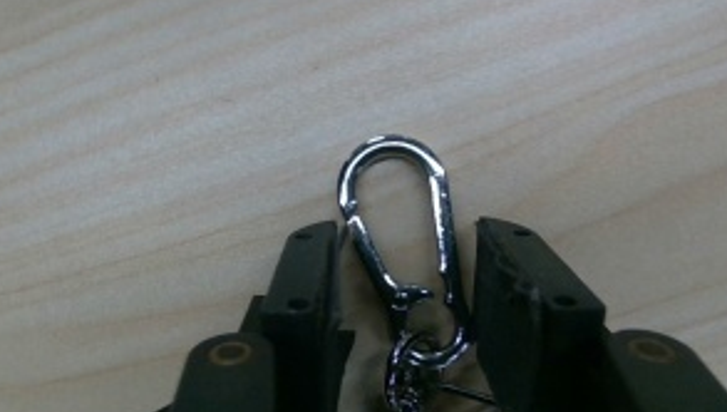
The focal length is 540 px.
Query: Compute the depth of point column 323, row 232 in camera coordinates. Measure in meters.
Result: 0.094 meters
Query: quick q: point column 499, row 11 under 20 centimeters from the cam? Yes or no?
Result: yes
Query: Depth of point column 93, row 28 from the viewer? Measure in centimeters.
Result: 11.5 centimeters
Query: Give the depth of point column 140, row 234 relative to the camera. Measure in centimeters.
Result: 11.5 centimeters
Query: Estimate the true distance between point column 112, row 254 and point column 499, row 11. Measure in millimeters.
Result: 96 millimeters
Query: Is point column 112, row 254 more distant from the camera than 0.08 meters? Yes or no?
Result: yes
